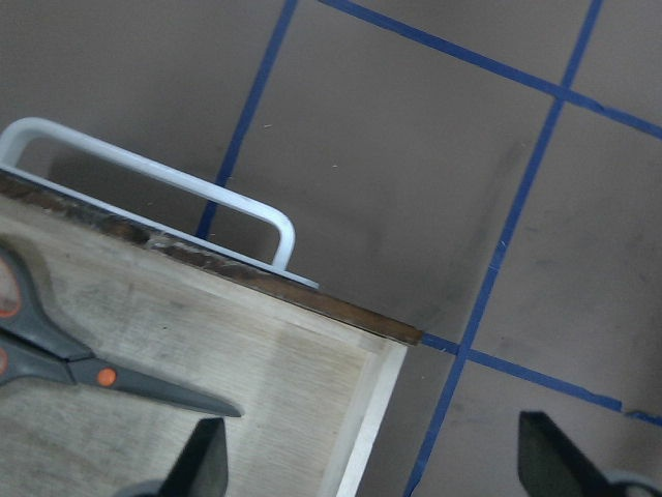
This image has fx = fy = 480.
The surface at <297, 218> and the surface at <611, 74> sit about 299 mm from each other.
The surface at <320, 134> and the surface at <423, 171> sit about 93 mm from each other.
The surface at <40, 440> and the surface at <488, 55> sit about 429 mm from each other.
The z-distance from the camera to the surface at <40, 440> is 278 mm.
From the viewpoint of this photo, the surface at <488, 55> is 407 mm away.
